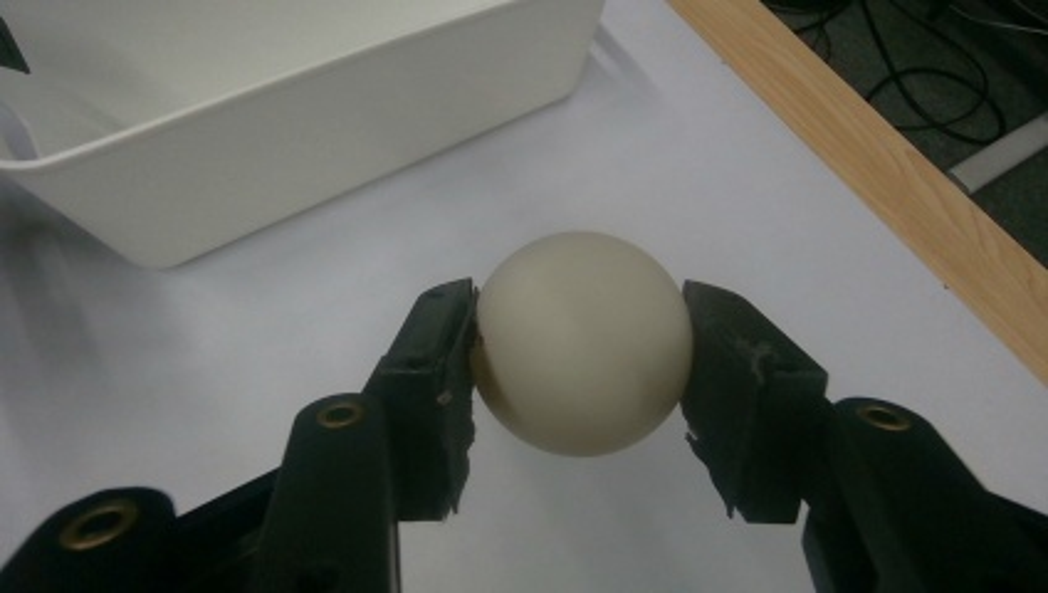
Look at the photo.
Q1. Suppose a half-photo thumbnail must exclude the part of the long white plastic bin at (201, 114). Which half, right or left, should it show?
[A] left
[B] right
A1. [B]

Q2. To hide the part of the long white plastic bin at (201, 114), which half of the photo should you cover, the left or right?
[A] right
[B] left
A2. [B]

